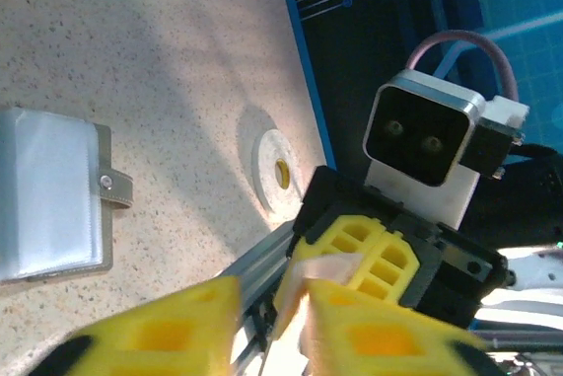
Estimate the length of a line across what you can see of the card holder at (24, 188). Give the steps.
Actual size ≈ 9.6 cm
Opposite edges: (35, 111), (35, 278)
Size in the image = 278 − 111 = 167 px
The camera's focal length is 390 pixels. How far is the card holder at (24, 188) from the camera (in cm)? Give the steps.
Distance from the camera = focal length × actual size / size in the image = 390 × 9.6 / 167 = 22.4 cm
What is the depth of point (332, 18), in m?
0.73
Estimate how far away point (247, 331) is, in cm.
39.6
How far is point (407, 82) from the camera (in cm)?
17.0
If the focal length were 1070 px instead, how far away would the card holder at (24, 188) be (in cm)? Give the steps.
Distance from the camera = focal length × actual size / size in the image = 1070 × 9.6 / 167 = 61.5 cm
